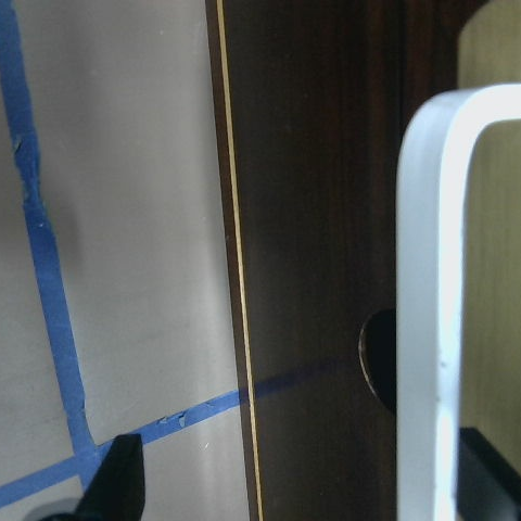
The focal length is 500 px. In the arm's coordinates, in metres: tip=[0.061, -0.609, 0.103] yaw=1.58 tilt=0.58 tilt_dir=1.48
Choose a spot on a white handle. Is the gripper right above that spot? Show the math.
White handle: at (444, 129)
Spot straight below the gripper: (161, 349)
Offset right in the image: about 0.000 m
Offset up in the image: about 0.093 m
Image right, in the arm's axes = (cos(yaw), sin(yaw)) = (cos(1.58), sin(1.58)) = (-0.009, 1.000)
Image up, in the arm's axes = (-sin(yaw), cos(yaw)) = (-1.000, -0.009)
Move = offset right * image right + offset up * image up = 0.000 * (-0.009, 1.000) + 0.093 * (-1.000, -0.009) = (-0.093, -0.001) m
New position = tip + move = (0.061, -0.609) + (-0.093, -0.001) = (-0.032, -0.610) m
Length of the move = sqrt((-0.093)^2 + (-0.001)^2) = 0.093 m
Lined up (within 0.02 m)? 0.093 >= 0.02, so no
